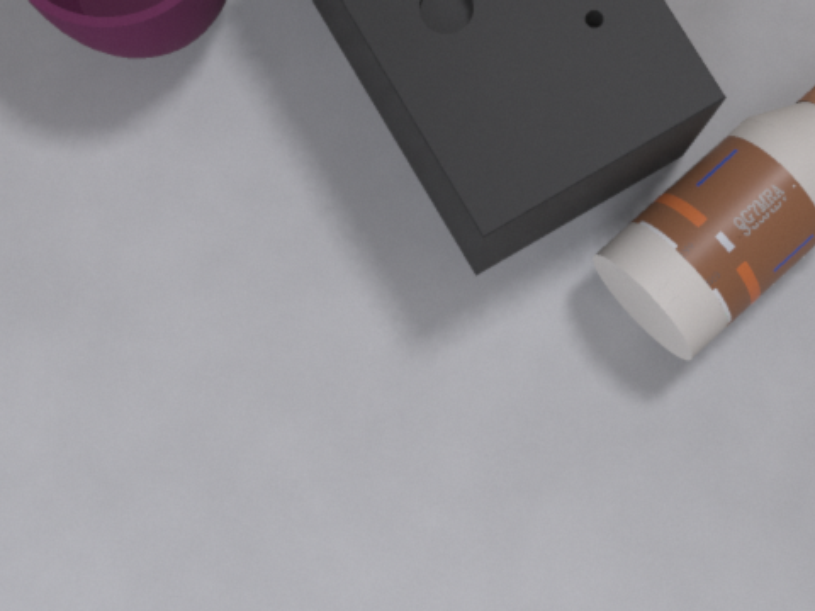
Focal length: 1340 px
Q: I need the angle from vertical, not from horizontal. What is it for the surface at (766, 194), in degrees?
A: 90
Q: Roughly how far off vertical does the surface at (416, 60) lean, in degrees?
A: 90
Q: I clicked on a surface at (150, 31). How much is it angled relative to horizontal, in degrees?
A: 89
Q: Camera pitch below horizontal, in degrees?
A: 82
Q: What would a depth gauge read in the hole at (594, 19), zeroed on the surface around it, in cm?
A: 1.0
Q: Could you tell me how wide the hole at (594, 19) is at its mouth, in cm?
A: 0.5
